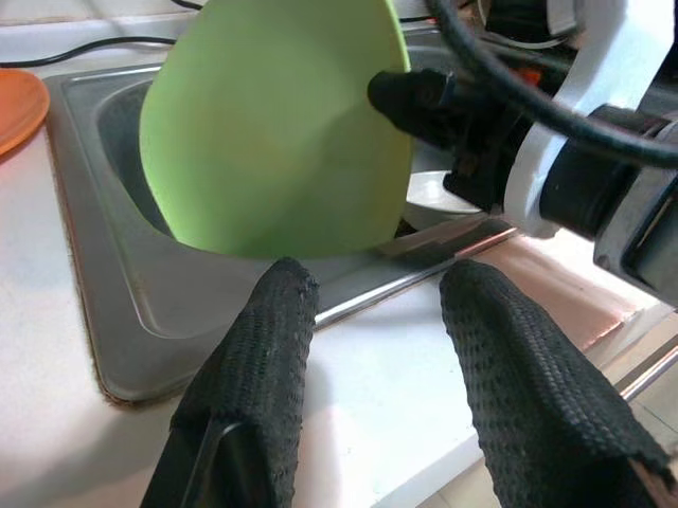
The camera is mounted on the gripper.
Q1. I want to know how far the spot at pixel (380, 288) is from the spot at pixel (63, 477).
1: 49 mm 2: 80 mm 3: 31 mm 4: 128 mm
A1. 4

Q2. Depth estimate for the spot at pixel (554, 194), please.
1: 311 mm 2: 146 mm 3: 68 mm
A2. 2

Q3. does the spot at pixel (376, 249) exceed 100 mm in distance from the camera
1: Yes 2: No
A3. 1

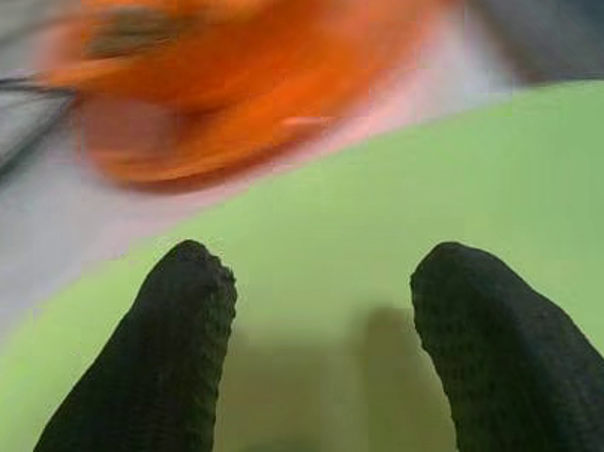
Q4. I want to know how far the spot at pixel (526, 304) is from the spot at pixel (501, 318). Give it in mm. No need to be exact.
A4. 4 mm

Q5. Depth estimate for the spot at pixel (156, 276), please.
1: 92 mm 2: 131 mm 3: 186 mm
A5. 1

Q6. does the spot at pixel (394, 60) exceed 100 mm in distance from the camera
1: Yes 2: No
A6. 1

